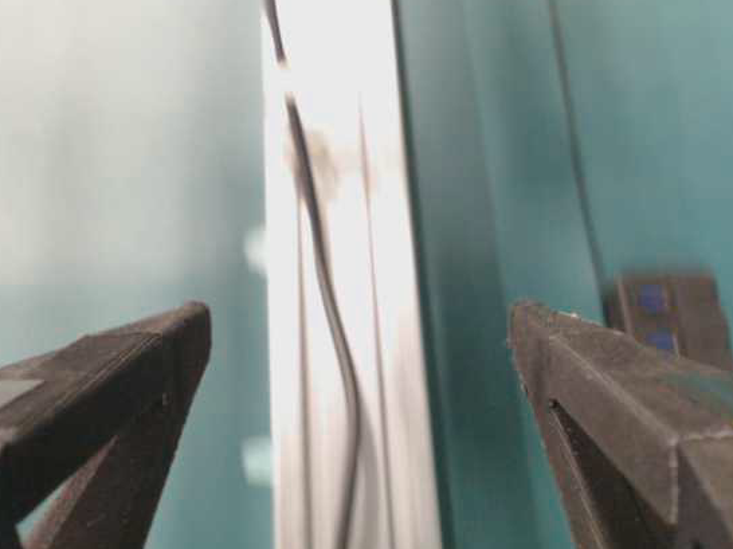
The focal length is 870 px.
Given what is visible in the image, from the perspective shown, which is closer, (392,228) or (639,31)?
(392,228)

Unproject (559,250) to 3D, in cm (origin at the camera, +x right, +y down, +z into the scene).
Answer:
(8.9, -1.1, 40.2)

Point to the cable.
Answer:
(314,219)

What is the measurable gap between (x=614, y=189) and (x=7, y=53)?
300 mm

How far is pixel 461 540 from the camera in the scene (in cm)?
33.9

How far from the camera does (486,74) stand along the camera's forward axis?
17.52 inches

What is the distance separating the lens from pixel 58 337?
1.194 ft

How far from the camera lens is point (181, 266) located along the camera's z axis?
0.384 meters

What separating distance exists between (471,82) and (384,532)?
0.768ft

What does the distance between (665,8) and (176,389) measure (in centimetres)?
42.1

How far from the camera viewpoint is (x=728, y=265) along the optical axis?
40.6 centimetres

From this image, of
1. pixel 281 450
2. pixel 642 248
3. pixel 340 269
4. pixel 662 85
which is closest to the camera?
pixel 281 450

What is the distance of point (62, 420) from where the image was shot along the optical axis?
92 mm

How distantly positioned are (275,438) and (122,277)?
106mm

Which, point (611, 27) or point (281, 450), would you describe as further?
point (611, 27)

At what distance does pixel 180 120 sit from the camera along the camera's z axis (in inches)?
16.46

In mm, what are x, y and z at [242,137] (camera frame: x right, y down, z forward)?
(-59, -65, 417)

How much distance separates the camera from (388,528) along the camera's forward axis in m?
0.315
